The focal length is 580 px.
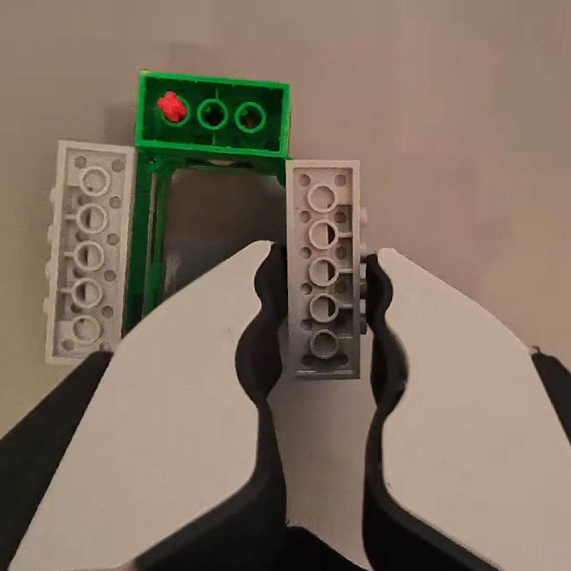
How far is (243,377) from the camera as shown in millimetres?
91

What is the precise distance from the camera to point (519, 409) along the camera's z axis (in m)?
0.081

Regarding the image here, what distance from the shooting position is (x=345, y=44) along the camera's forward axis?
0.163 metres

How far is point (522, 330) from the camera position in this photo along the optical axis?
18.3 cm

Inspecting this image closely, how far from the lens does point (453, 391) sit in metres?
0.085

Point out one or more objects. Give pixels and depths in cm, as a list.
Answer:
- green-grey lego assembly [210,123]: 13.2 cm

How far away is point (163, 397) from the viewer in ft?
0.283

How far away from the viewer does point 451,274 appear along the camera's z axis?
177 mm

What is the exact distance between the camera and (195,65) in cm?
16.0
